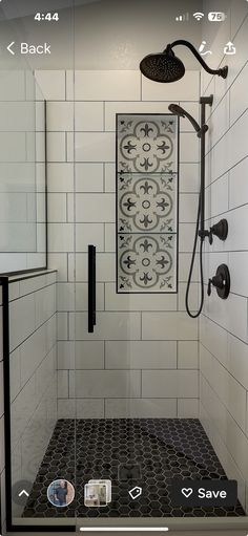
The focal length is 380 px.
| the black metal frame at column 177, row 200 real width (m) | 0.4 |
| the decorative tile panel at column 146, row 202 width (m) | 0.4 |
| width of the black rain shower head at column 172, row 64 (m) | 0.2 |
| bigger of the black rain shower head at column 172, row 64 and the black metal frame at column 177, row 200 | black metal frame |
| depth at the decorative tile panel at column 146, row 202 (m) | 2.4 |
